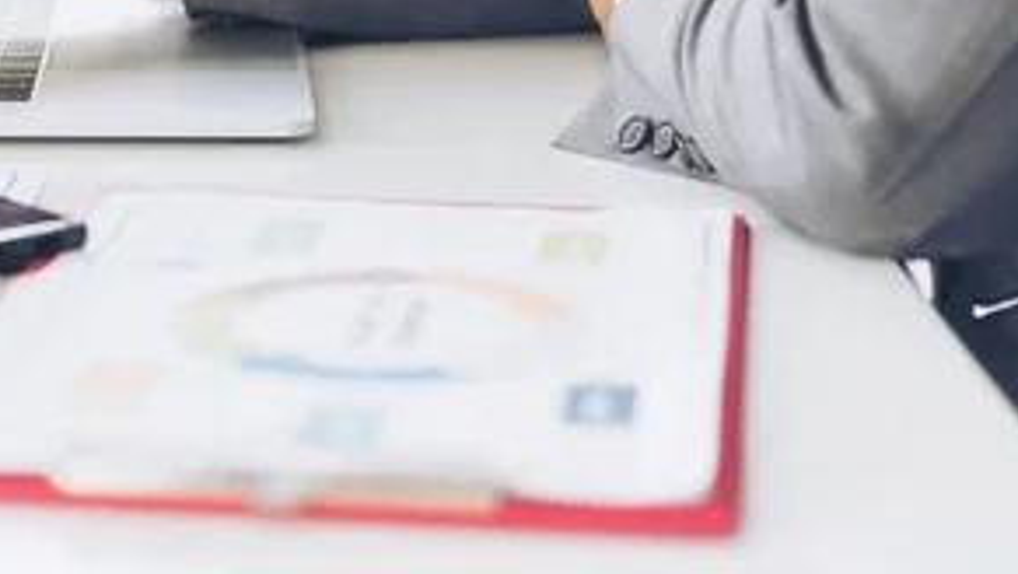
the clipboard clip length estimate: 12.3 cm
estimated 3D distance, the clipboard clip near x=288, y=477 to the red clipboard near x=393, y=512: 3.1 cm
